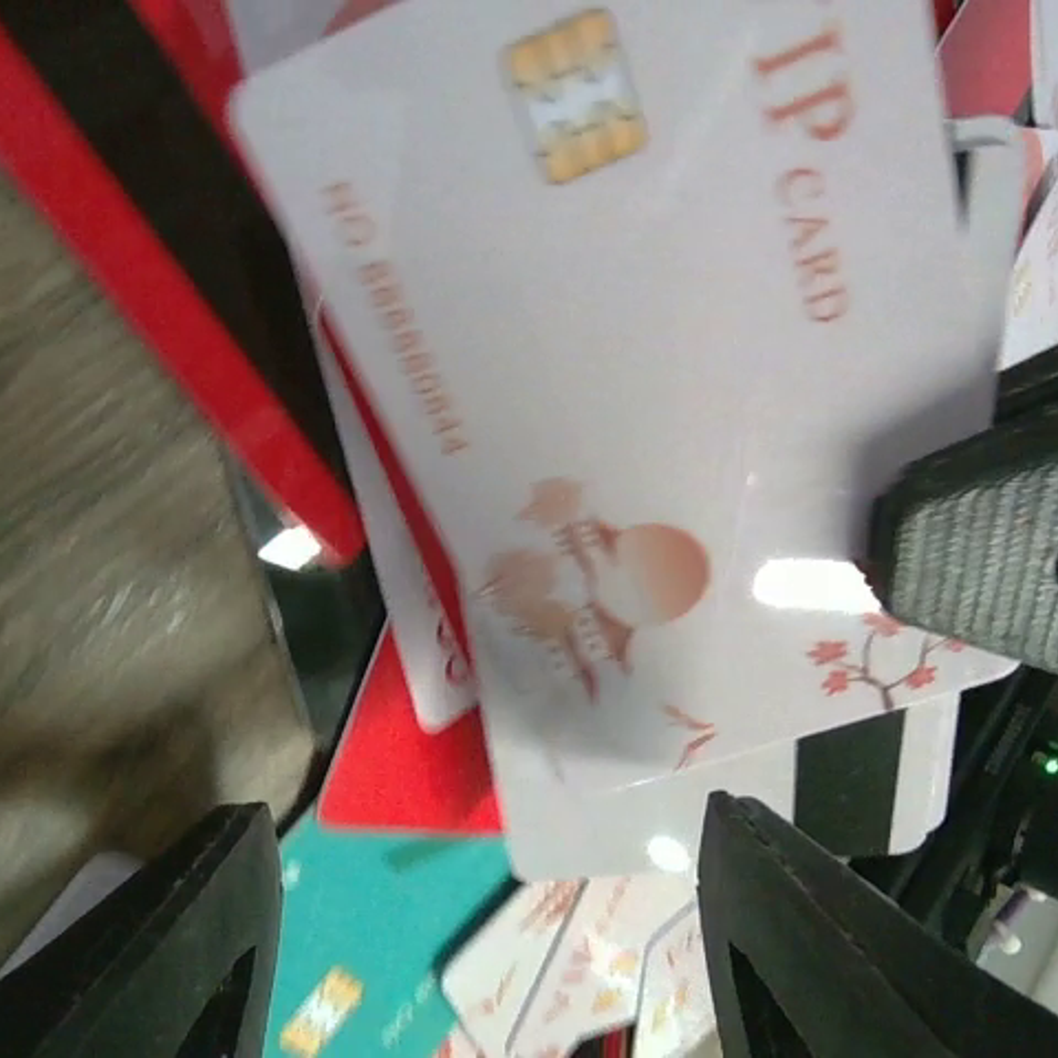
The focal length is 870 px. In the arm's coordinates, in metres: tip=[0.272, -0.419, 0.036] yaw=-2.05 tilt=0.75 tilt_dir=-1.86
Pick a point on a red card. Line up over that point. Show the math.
Red card: pixel (400, 776)
Spot straight below the gripper: (383, 776)
Error right in the image: about 0.003 m
Error up in the image: about -0.002 m
Image right, in the arm's axes = (cos(yaw), sin(yaw)) = (cos(-2.05), sin(-2.05)) = (-0.461, -0.887)
Image up, in the arm's axes = (-sin(yaw), cos(yaw)) = (0.887, -0.461)
Move = error right * image right + error up * image up = 0.003 * (-0.461, -0.887) + (-0.002) * (0.887, -0.461) = (-0.003, -0.002) m
New position = tip + move = (0.272, -0.419) + (-0.003, -0.002) = (0.269, -0.421) m
Length of the move = sqrt((-0.003)^2 + (-0.002)^2) = 0.004 m
Lined up before the move (within 0.02 m)? 0.004 < 0.02, so yes
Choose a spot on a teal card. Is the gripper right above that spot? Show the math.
Teal card: pixel (380, 904)
Spot straight below the gripper: (383, 776)
Error right in the image: about -0.001 m
Error up in the image: about -0.021 m
Image right, in the arm's axes = (cos(yaw), sin(yaw)) = (cos(-2.05), sin(-2.05)) = (-0.461, -0.887)
Image up, in the arm's axes = (-sin(yaw), cos(yaw)) = (0.887, -0.461)
Move = error right * image right + error up * image up = -0.001 * (-0.461, -0.887) + (-0.021) * (0.887, -0.461) = (-0.018, 0.011) m
New position = tip + move = (0.272, -0.419) + (-0.018, 0.011) = (0.254, -0.408) m
Length of the move = sqrt((-0.018)^2 + 0.011^2) = 0.021 m
Lined up (within 0.02 m)? 0.021 >= 0.02, so no
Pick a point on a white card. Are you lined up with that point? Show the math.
White card: pixel (488, 270)
Spot straight below the gripper: (383, 776)
Error right in the image: about 0.001 m
Error up in the image: about 0.061 m
Image right, in the arm's axes = (cos(yaw), sin(yaw)) = (cos(-2.05), sin(-2.05)) = (-0.461, -0.887)
Image up, in the arm's axes = (-sin(yaw), cos(yaw)) = (0.887, -0.461)
Move = error right * image right + error up * image up = 0.001 * (-0.461, -0.887) + 0.061 * (0.887, -0.461) = (0.054, -0.029) m
New position = tip + move = (0.272, -0.419) + (0.054, -0.029) = (0.326, -0.448) m
Length of the move = sqrt(0.054^2 + (-0.029)^2) = 0.061 m
Lined up (within 0.02 m)? 0.061 >= 0.02, so no
